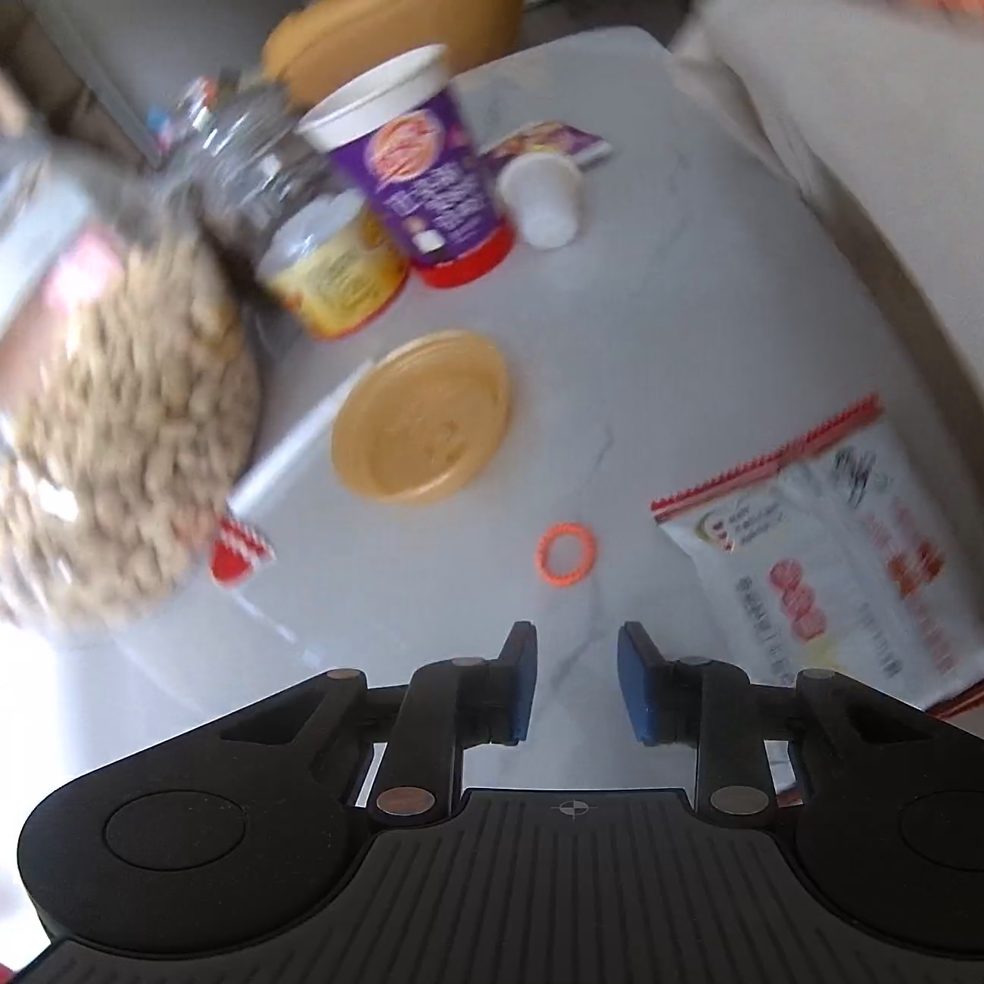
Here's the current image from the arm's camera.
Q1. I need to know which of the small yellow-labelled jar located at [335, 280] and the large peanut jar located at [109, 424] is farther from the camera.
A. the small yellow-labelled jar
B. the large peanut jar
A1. A

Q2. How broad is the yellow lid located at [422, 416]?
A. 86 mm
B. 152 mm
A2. A

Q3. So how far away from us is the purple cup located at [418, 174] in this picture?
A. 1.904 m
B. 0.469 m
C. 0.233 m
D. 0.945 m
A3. C

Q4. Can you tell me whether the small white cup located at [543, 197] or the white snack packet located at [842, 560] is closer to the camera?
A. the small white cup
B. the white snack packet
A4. B

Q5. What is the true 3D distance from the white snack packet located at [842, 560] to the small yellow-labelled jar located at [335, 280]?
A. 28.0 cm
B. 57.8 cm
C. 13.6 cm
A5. A

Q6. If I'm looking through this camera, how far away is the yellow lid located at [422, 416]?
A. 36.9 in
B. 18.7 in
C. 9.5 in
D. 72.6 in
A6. C

